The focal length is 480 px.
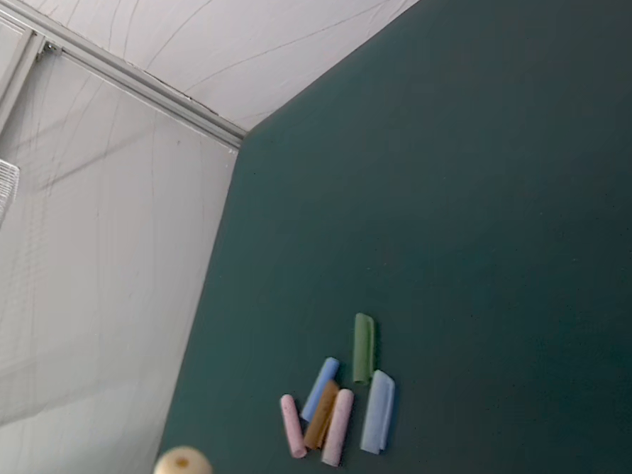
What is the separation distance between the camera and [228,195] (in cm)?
83.6

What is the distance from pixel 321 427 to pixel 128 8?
59.6 cm

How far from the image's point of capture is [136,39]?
0.722m

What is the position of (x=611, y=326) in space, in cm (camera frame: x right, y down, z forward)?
(15.3, 4.6, 30.1)

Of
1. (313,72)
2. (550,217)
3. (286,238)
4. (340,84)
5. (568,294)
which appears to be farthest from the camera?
(313,72)

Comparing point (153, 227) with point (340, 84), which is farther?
point (153, 227)

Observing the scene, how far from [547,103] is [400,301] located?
172mm

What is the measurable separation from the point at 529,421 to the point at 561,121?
7.54 inches

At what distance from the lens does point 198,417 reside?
0.623 m

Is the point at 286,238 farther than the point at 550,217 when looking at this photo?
Yes

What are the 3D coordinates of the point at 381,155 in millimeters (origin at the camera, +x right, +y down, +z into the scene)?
(61, -78, 523)

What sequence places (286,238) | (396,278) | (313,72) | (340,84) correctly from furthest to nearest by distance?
1. (313,72)
2. (340,84)
3. (286,238)
4. (396,278)

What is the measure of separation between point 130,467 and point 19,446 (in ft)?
0.561

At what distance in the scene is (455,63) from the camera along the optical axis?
48.7cm

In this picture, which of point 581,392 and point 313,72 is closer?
point 581,392

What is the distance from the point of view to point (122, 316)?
0.731 metres

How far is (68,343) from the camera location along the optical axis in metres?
0.672

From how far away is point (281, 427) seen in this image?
481 millimetres

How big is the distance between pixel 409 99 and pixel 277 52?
0.264 m

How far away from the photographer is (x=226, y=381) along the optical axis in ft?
1.969

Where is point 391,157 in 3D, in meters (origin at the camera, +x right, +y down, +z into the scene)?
(0.069, -0.074, 0.508)

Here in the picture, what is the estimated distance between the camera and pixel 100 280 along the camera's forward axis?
0.719 m

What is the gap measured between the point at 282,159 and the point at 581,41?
0.401 metres
